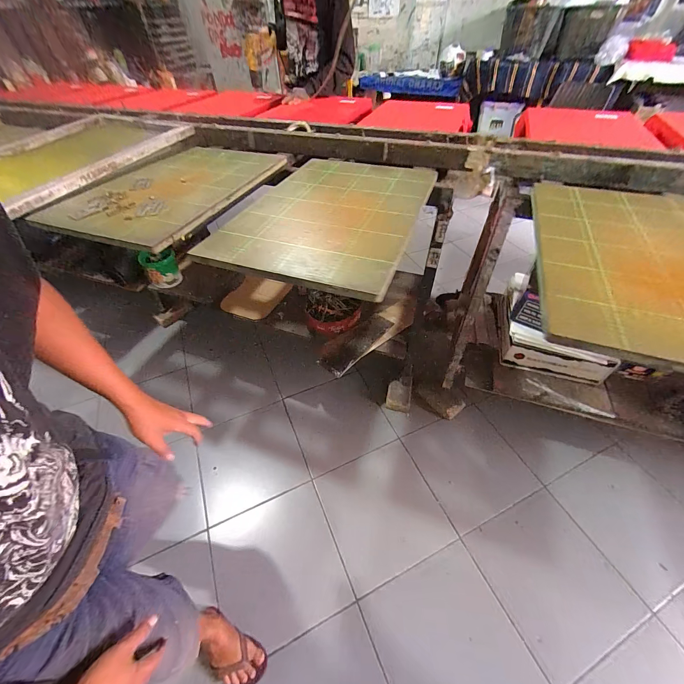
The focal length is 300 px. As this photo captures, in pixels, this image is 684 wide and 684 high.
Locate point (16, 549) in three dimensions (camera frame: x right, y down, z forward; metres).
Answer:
(-0.296, 0.189, 0.274)

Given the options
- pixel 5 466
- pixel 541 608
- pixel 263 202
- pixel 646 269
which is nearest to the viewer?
pixel 5 466

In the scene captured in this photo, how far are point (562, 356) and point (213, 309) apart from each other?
1.602 meters

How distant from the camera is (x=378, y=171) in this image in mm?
871

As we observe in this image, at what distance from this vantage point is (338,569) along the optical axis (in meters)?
0.996

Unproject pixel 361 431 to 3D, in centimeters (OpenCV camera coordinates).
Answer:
(8.6, 39.3, 132.5)

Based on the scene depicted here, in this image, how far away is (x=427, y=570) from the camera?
1013 millimetres

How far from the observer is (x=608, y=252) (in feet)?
1.929

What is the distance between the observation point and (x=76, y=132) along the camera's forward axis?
1105 mm

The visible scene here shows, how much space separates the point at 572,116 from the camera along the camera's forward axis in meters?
1.257

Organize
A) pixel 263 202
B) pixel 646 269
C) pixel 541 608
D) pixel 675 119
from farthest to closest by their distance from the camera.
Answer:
pixel 675 119, pixel 541 608, pixel 263 202, pixel 646 269

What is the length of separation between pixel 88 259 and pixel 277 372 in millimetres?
1091

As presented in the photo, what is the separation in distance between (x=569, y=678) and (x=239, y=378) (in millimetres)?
1494

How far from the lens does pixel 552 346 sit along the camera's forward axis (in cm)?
106.8

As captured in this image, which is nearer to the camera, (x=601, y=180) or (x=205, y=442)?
(x=601, y=180)

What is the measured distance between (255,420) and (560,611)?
124.7cm

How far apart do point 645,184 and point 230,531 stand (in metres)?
1.612

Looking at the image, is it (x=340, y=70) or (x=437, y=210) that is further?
(x=340, y=70)

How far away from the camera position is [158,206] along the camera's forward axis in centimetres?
75.6

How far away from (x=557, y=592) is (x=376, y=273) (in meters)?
1.176

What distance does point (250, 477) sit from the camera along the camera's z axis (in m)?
1.205

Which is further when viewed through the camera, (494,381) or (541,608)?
(494,381)

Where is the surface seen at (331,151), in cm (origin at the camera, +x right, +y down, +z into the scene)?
(-3.6, -63.1, 100.1)
